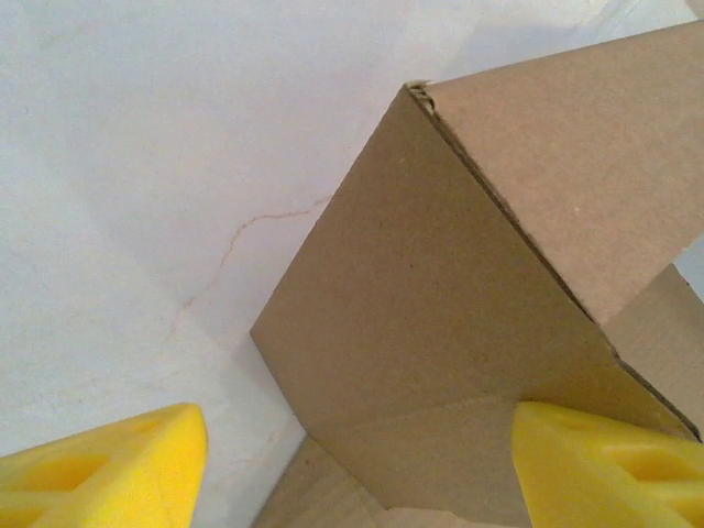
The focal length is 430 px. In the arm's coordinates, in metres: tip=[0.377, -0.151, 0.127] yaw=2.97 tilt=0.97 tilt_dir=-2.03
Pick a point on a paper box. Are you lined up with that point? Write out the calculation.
Paper box: pixel (440, 297)
Where the gripper would land if lowered straight down: (263, 453)
Offset right in the picture ≈ 0.013 m
Offset up in the picture ≈ 0.026 m
Picture right, in the arm's axes = (cos(yaw), sin(yaw)) = (cos(2.97), sin(2.97)) = (-0.985, 0.171)
Picture up, in the arm's axes = (-sin(yaw), cos(yaw)) = (-0.171, -0.985)
Move = offset right × picture right + offset up × picture up = 0.013 × (-0.985, 0.171) + 0.026 × (-0.171, -0.985) = (-0.017, -0.023) m
Goal = tip + move = (0.377, -0.151) + (-0.017, -0.023) = (0.360, -0.174) m
Distance to move = √((-0.017)² + (-0.023)²) = 0.029 m
Lined up (within 0.02 m)? 0.029 ≥ 0.02, so no
